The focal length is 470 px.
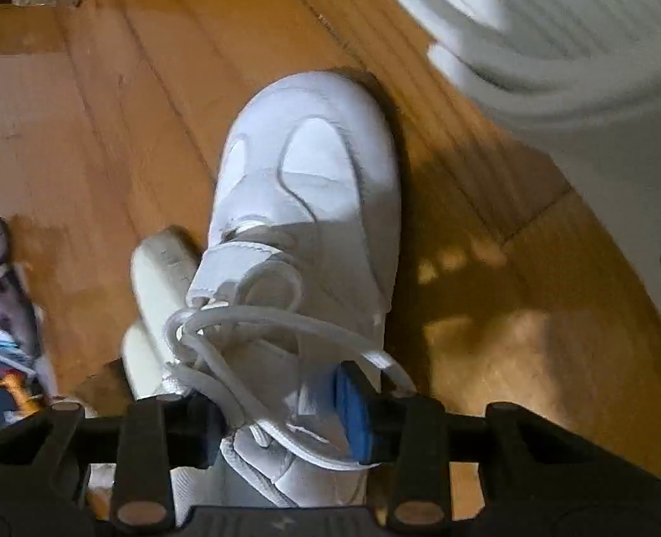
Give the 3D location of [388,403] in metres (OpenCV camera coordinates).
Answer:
(0.013, 0.030, 0.102)

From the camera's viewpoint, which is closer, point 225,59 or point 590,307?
point 590,307

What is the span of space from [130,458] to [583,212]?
0.599 ft

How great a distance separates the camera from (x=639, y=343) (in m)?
0.17

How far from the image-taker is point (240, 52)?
307mm

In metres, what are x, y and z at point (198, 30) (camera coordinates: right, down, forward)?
(-0.101, -0.190, 0.337)

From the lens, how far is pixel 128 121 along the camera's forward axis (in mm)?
449

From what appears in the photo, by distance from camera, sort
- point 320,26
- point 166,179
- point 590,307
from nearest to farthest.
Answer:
point 590,307, point 320,26, point 166,179

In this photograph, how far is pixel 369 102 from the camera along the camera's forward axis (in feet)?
0.72

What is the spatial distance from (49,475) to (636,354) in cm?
20.2

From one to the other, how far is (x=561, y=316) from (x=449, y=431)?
132mm

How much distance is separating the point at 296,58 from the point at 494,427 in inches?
9.88

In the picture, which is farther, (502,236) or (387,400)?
(502,236)

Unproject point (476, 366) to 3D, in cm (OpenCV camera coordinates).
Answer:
(7.3, 4.8, 22.6)

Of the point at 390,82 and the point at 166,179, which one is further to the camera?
the point at 166,179

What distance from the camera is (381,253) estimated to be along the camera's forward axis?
21.6cm

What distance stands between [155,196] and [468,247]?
0.32 m

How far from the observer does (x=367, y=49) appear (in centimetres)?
23.5

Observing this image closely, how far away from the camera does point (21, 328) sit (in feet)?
2.75

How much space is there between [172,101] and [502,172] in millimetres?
299

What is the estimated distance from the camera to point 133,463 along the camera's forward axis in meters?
0.07

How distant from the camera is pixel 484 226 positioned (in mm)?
211

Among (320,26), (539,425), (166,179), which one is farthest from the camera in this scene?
(166,179)
